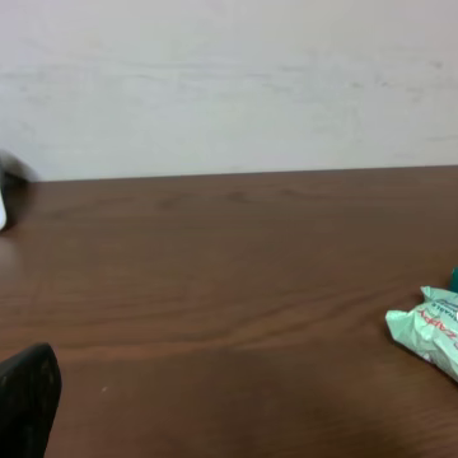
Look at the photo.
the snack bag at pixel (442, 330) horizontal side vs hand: right
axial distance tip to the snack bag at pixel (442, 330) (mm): 177
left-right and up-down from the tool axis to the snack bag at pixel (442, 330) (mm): right: 136 / down: 126
